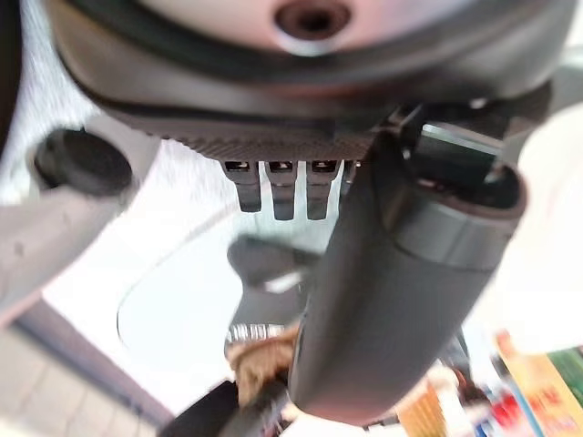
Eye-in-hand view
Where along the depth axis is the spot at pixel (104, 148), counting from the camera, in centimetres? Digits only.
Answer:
28.8
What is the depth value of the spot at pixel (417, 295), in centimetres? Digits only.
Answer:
6.8
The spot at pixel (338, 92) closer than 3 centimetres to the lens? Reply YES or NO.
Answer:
NO
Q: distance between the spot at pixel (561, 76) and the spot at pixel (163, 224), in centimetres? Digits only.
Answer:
65.2
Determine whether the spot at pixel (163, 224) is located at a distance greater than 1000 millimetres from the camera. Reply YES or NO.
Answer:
NO
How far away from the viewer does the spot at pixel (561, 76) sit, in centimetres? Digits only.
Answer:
25.2
